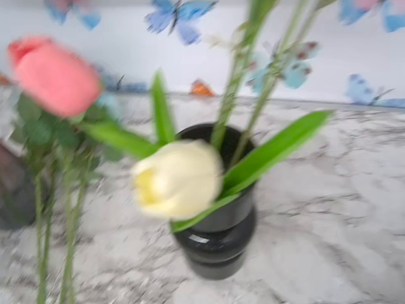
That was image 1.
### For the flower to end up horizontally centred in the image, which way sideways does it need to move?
Right.

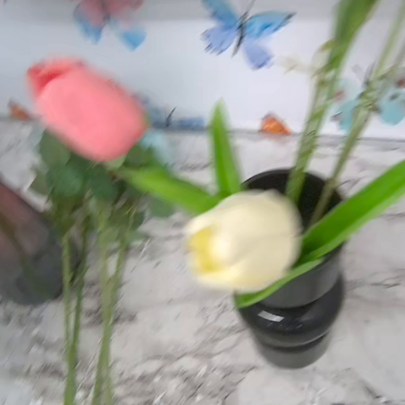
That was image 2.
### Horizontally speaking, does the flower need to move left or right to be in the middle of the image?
Right.

